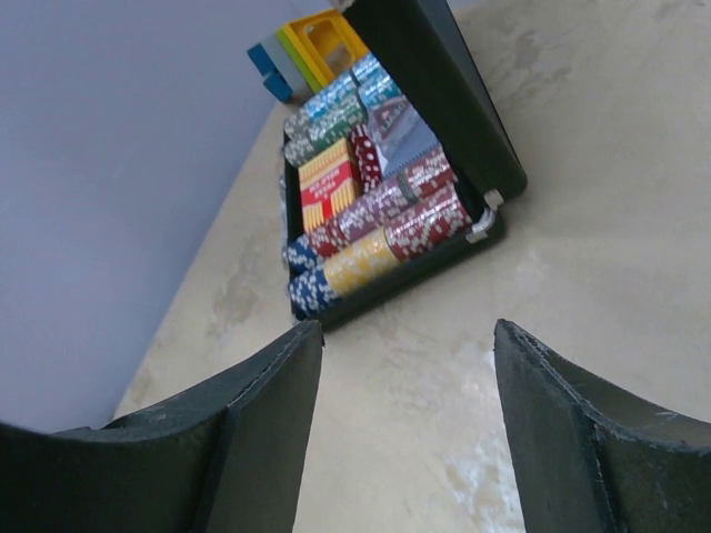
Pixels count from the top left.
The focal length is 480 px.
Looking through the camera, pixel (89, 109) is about 63.3 cm away.
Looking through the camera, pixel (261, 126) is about 77.4 cm away.
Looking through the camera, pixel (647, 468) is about 5.2 cm away.
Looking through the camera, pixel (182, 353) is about 61.8 cm away.
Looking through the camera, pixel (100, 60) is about 62.9 cm away.
